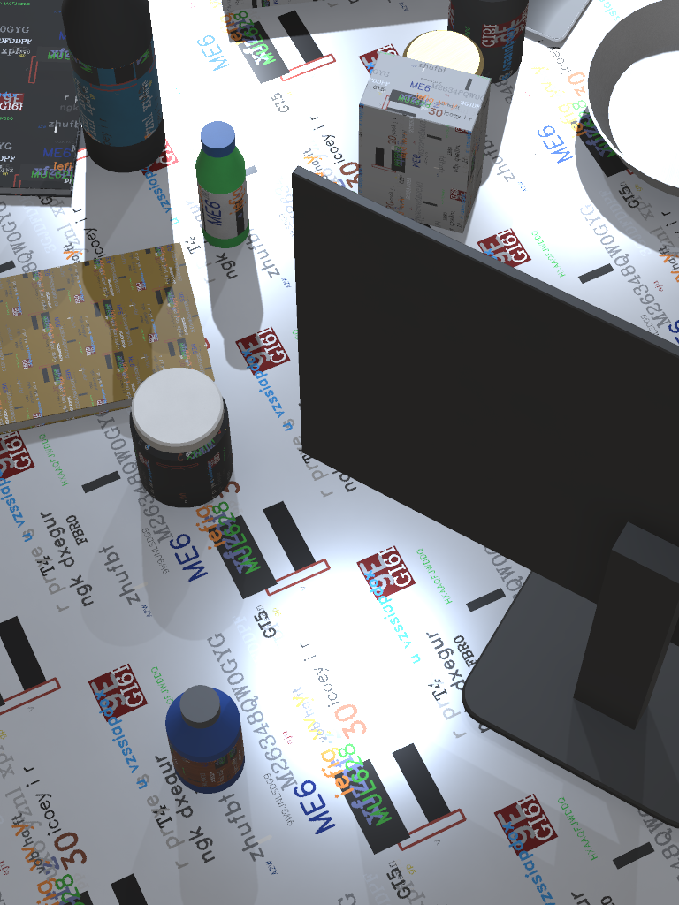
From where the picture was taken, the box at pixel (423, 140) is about 1.77 metres away.
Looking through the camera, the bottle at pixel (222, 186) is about 1.78 metres away.
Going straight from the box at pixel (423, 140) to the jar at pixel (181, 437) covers 0.35 metres.
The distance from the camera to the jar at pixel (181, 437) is 1.64 metres.
